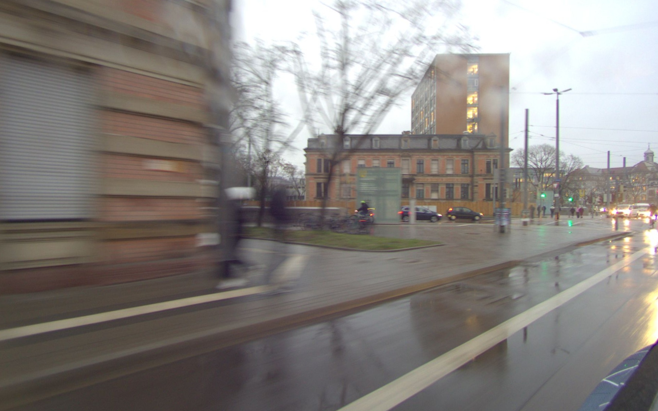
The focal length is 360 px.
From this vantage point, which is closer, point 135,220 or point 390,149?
point 135,220

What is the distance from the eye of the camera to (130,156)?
595cm

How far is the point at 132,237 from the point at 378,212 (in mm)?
22195

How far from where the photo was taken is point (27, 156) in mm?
5269

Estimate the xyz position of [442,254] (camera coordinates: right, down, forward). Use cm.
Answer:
(330, 136, 1054)

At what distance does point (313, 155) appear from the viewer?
6401 cm

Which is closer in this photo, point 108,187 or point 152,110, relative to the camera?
point 108,187

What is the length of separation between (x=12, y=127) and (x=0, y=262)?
1.86 meters

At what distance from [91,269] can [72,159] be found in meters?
1.70

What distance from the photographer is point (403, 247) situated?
11456 millimetres

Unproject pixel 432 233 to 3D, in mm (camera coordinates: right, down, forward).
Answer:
(5114, 1339, 17817)

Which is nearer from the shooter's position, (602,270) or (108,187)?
(108,187)

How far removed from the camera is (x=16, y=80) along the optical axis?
518 cm

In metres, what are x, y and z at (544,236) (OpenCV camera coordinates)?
(9.79, 1.36, 16.47)

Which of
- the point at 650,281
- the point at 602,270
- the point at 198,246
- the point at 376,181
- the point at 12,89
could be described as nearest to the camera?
the point at 12,89

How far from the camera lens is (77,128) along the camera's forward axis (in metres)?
5.66

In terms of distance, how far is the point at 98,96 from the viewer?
18.6 feet

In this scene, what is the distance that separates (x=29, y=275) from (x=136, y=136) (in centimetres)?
248

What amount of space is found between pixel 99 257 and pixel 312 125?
35.1 ft

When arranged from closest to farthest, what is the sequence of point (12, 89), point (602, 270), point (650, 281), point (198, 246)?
point (12, 89), point (198, 246), point (650, 281), point (602, 270)

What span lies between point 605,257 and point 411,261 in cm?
641

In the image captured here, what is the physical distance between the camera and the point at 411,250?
444 inches

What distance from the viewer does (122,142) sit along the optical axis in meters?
5.82
